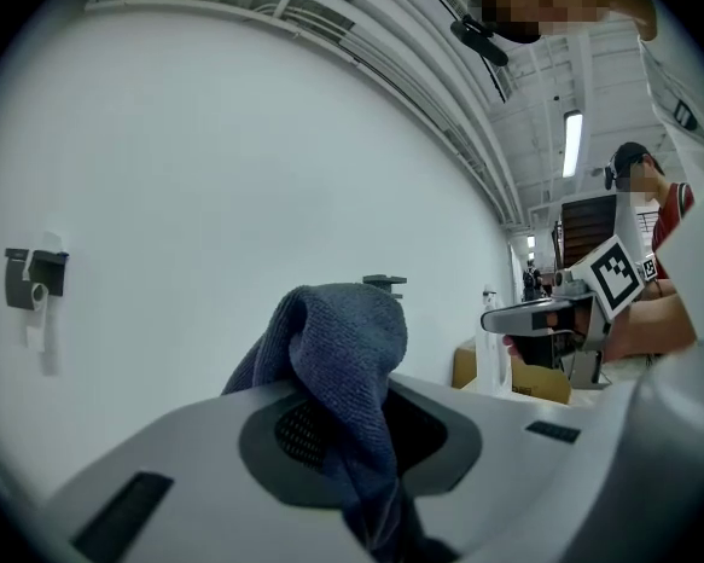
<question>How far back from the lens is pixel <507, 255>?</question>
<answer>About 132.9 inches</answer>
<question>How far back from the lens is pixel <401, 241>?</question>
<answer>About 35.0 inches</answer>
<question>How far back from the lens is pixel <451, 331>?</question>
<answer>About 45.6 inches</answer>
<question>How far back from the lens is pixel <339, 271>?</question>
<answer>About 25.4 inches</answer>
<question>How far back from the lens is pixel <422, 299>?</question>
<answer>About 37.5 inches</answer>
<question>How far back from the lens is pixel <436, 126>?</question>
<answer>About 53.0 inches</answer>
